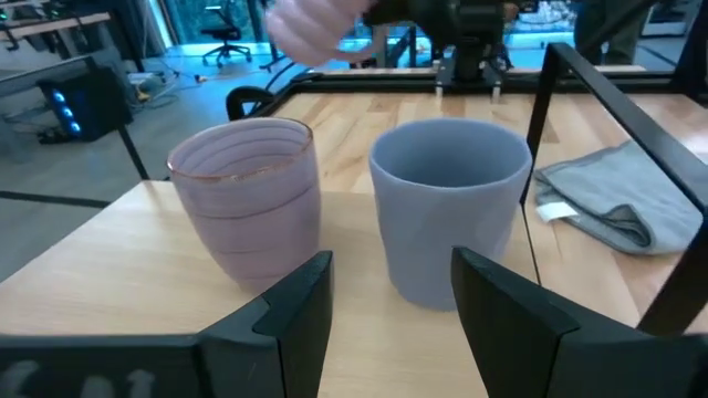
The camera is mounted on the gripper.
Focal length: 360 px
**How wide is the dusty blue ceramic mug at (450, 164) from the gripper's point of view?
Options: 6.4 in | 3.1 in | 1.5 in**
3.1 in

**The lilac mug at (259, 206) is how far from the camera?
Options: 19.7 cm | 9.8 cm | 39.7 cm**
19.7 cm

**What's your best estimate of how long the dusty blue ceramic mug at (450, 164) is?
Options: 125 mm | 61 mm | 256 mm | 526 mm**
125 mm

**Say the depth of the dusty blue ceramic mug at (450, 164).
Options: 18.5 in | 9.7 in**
9.7 in

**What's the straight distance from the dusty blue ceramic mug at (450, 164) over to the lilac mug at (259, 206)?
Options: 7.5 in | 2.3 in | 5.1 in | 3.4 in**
5.1 in

